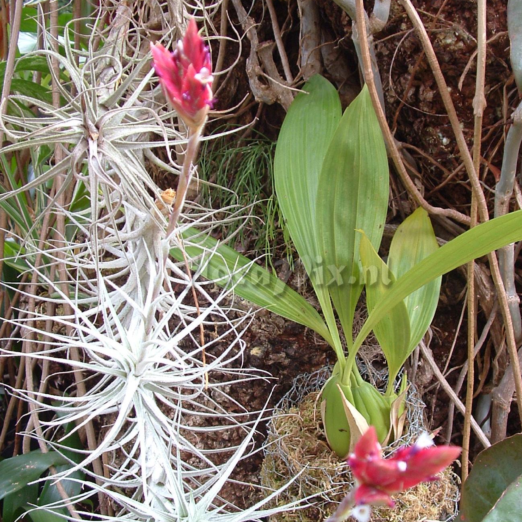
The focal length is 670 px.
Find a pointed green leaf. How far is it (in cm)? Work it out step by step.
Location: (352, 202)
Edges: (347, 342), (364, 86)
Size in the image = √((364 - 347)² + (342 - 86)²) = 257 px
True size ≈ 21.4 cm
Distance from the camera = focal length · true size / size in the image = 670 · 21.4 / 257 = 55.8 cm
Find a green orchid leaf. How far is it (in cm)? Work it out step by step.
Location: (305, 176)
Edges: (305, 85), (338, 352)
Size in the image = √((338 - 305)² + (352 - 85)²) = 269 px
True size ≈ 24.1 cm
Distance from the camera = focal length · true size / size in the image = 670 · 24.1 / 269 = 60.0 cm
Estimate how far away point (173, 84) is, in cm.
27.6
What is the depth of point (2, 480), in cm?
58.7
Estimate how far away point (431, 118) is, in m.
0.649
